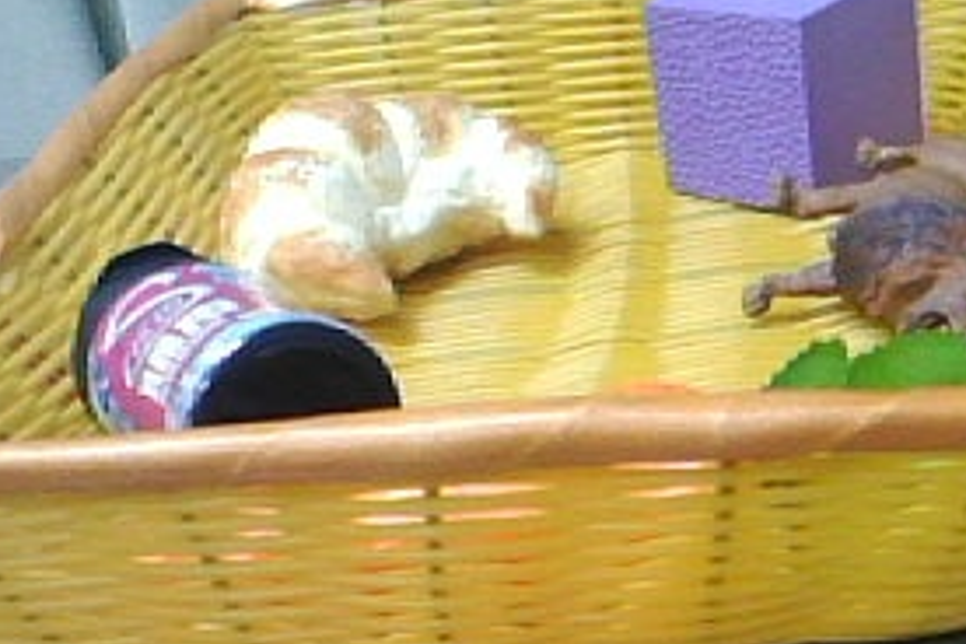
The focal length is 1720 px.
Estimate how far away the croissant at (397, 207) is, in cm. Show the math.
Physical span ≈ 9.2 cm
Edges: (225, 203), (551, 212)
Span in pixels = sqrt((551 - 225)^2 + (212 - 203)^2) = 326 px
Distance = focal length * physical span / span in pixels = 1720 * 9.2 / 326 = 48.5 cm
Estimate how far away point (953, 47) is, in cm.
57.5
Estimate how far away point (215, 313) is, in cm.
35.7
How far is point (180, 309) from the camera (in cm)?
36.6
